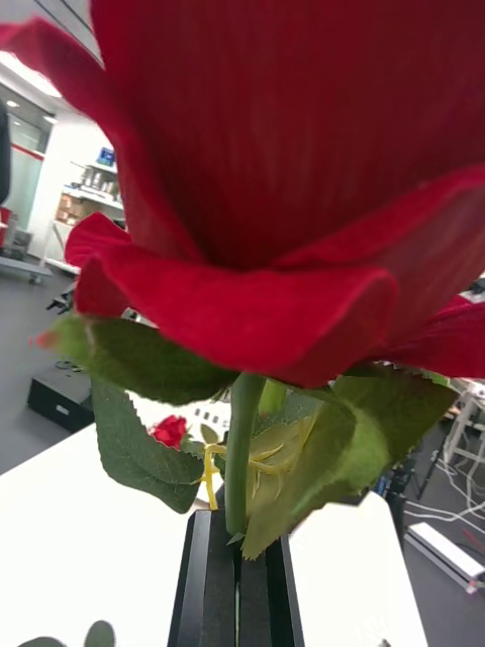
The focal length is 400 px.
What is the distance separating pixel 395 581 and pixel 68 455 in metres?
0.66

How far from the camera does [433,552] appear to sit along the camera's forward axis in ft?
7.32

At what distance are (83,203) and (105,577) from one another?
625.9 cm

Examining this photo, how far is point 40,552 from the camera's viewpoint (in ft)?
1.76

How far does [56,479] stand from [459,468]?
13.562ft

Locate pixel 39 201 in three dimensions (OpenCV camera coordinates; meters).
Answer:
(-2.857, -1.744, 5.613)

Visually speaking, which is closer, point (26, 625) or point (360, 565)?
point (26, 625)

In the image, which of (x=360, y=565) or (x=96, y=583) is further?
(x=360, y=565)

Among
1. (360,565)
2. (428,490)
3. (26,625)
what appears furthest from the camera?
(428,490)

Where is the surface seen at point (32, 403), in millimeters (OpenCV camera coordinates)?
(-1230, 476, 2336)

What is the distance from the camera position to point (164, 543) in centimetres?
62.8

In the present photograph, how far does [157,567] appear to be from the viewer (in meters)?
0.58

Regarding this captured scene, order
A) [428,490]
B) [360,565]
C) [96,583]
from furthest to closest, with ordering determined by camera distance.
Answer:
[428,490] → [360,565] → [96,583]

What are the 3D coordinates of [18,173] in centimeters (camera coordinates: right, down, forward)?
(-297.2, -202.1, 526.9)

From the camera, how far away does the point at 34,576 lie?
499mm

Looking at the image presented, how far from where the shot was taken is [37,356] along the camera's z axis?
10.284 feet

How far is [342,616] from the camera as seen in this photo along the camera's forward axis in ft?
1.97

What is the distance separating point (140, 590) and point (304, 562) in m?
0.30

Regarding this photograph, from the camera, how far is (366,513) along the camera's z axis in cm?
92.3

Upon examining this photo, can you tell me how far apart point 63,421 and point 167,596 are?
197.0 cm

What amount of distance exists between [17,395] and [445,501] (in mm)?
3153

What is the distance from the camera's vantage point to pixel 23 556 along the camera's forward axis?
522mm

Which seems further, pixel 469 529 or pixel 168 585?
pixel 469 529
